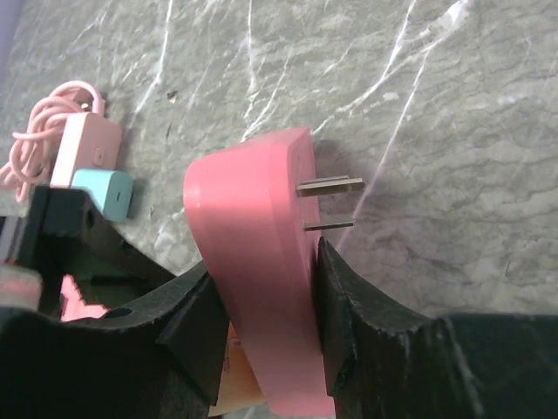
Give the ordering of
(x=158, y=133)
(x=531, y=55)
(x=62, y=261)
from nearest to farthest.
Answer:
(x=62, y=261)
(x=531, y=55)
(x=158, y=133)

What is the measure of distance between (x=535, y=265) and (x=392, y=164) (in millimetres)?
82

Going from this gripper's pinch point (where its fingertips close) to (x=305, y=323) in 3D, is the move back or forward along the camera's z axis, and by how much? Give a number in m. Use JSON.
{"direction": "back", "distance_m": 0.036}

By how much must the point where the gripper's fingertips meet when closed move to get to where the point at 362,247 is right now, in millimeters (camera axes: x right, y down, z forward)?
(48, 4, 40)

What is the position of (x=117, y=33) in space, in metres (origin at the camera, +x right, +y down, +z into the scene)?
(-0.199, -0.206, 0.402)

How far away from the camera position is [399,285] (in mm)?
175

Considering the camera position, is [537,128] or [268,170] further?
[537,128]

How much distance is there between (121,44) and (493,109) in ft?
1.285

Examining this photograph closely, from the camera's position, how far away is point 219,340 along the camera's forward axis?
110 millimetres

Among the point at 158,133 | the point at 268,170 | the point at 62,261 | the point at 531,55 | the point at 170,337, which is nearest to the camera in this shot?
the point at 170,337

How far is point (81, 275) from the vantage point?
0.152 m

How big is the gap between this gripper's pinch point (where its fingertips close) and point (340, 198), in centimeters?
7.0

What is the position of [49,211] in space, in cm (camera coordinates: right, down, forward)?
(-8.6, 0.2, 12.4)

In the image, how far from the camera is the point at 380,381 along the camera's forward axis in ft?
0.165

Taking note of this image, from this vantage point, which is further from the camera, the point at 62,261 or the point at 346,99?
the point at 346,99

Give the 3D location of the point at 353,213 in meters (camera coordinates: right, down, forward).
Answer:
(0.039, 0.003, 0.197)

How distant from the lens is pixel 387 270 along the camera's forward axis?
18.0 centimetres

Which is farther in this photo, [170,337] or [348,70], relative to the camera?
[348,70]

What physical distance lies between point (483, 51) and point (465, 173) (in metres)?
0.066

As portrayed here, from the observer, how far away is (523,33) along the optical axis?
0.552 feet

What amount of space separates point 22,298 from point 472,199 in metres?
0.187

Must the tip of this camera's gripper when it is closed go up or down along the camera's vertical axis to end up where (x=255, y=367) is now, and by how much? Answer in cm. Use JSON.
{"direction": "down", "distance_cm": 4.3}

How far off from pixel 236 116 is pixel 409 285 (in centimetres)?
17.5

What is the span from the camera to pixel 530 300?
14.5 centimetres

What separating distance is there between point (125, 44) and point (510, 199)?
15.97 inches

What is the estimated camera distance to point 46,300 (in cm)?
13.6

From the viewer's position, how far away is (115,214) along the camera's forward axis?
0.296m
